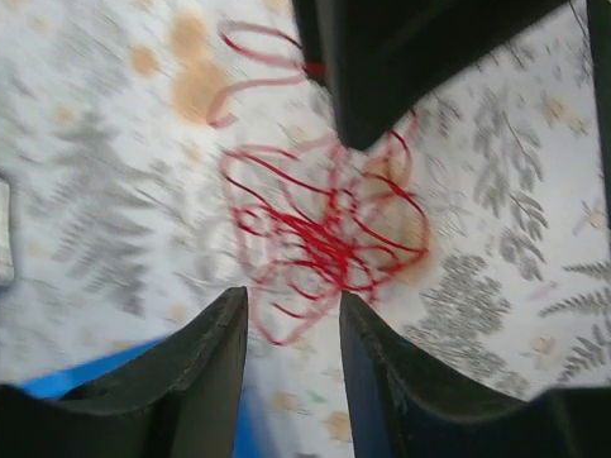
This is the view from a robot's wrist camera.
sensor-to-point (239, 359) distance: 13 centimeters
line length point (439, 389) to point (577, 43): 26 centimeters
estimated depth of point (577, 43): 27 centimeters
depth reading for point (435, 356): 29 centimeters
